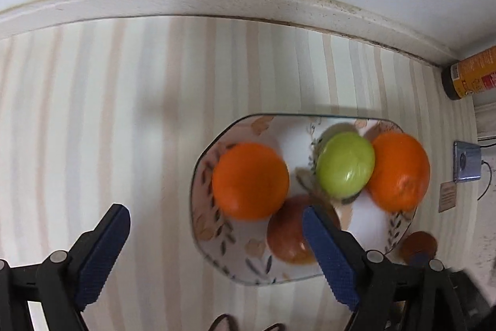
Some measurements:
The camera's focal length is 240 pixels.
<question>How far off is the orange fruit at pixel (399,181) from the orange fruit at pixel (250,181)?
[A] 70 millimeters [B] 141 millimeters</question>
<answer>B</answer>
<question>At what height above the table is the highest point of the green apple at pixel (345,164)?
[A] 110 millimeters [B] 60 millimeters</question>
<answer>B</answer>
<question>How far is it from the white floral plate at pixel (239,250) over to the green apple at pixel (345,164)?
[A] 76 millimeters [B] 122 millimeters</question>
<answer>B</answer>
